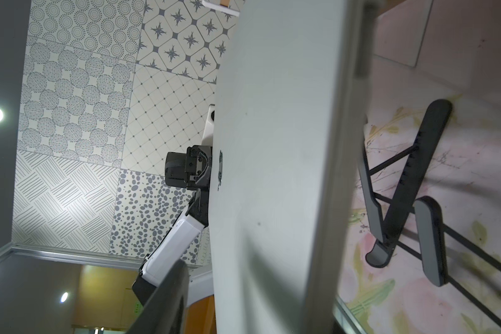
How much reach is still needed along the approach axis to get level with the dark grey folding stand located at [386, 228], in millimetres? Leave out the unit.
194
Gripper needs to go left or right to reach the dark grey folding stand located at [386, 228]?
right
